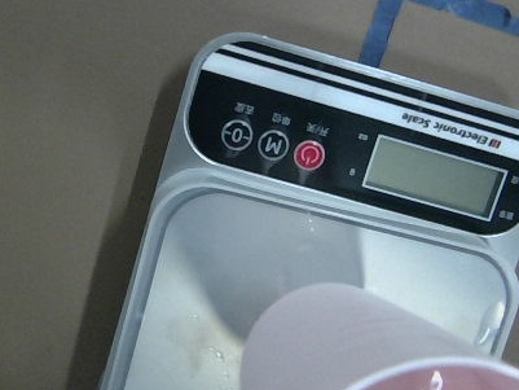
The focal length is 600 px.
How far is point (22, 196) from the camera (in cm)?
24.9
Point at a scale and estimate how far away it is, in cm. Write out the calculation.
Position in the image: (316, 167)
Edge pixels: (146, 227), (508, 330)
Size in pixels = √((508 − 146)² + (330 − 227)²) = 376 px
True size ≈ 14.4 cm
Distance from the camera = focal length × true size / size in pixels = 600 × 14.4 / 376 = 23.0 cm
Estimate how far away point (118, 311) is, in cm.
25.8
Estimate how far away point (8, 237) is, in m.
0.251
